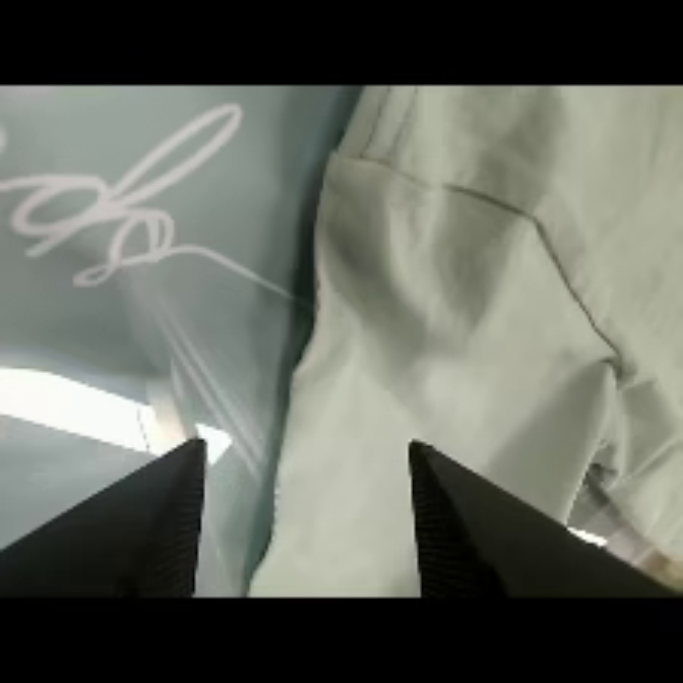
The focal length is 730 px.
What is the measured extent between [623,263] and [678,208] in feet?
0.085

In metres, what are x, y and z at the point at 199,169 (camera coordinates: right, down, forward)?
(-0.024, -0.038, 0.151)

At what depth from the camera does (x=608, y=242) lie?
24.9 centimetres

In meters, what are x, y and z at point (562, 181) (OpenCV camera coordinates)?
(0.072, -0.050, 0.215)

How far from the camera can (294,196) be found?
0.167 metres

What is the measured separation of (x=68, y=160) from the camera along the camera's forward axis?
13.6 centimetres

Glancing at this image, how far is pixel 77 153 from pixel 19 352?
4.6 centimetres

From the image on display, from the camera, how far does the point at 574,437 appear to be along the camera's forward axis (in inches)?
12.76

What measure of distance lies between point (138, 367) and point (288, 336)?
4.2 cm

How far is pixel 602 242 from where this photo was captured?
247 mm

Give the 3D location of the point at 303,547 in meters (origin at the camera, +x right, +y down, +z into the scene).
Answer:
(-0.005, 0.070, 0.263)

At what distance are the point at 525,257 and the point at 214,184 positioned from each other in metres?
0.112

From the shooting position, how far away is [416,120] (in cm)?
17.3

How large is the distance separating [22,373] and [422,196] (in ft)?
0.347

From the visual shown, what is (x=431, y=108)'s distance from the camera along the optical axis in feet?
0.570

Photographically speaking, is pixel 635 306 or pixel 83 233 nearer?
pixel 83 233

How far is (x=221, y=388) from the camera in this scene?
19.1cm

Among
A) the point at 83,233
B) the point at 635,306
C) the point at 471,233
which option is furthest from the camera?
the point at 635,306

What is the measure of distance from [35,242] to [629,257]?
206mm

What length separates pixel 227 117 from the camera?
148 mm

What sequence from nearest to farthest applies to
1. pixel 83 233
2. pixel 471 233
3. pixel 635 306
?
pixel 83 233
pixel 471 233
pixel 635 306

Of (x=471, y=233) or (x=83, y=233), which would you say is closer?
(x=83, y=233)
